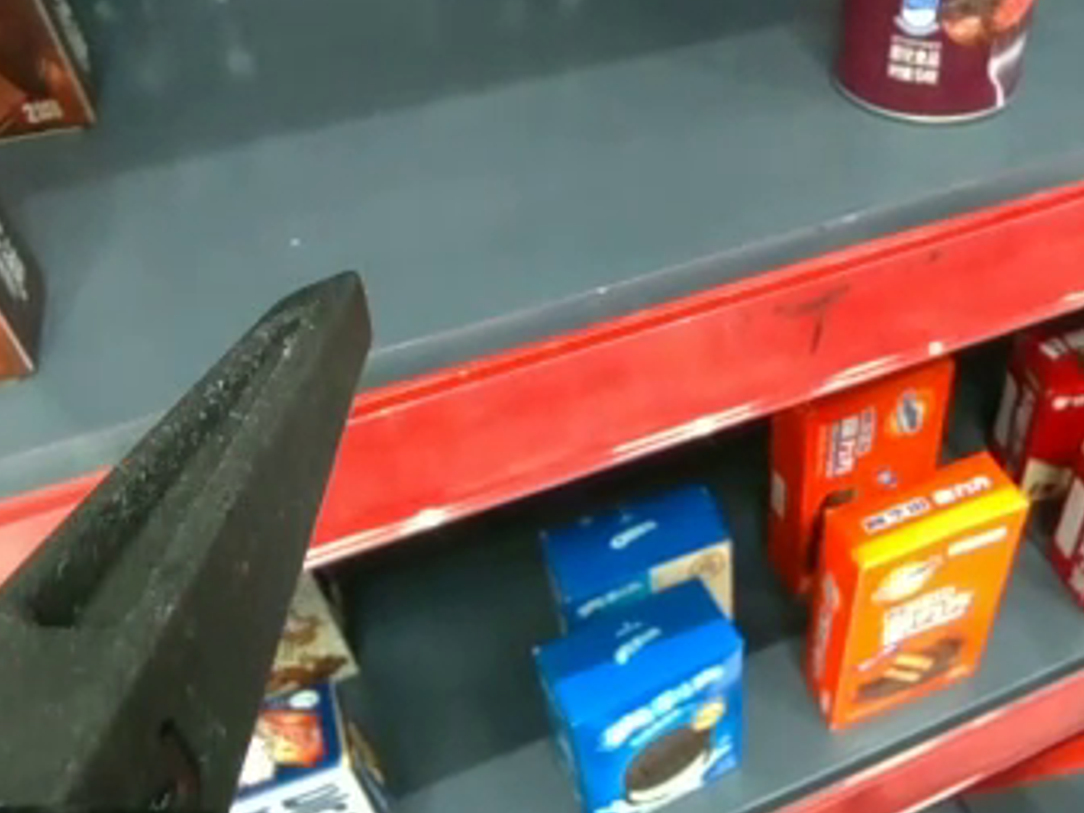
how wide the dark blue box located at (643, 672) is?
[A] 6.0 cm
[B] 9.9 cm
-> [B]
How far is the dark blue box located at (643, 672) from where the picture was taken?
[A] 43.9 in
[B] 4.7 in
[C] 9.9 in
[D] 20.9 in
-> [D]
